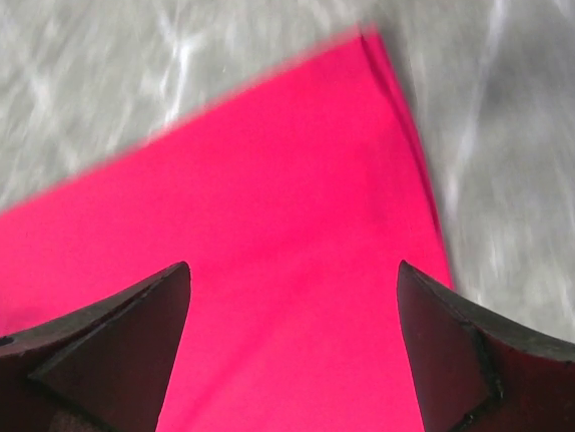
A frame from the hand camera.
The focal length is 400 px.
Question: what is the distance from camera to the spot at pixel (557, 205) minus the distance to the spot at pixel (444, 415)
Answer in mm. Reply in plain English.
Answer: Close to 102 mm.

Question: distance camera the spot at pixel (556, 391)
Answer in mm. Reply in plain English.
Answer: Somewhere near 51 mm.

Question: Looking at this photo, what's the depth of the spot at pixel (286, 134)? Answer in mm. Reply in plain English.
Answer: I'd estimate 231 mm.

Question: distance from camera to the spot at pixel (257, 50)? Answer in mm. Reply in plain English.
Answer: Looks like 220 mm.

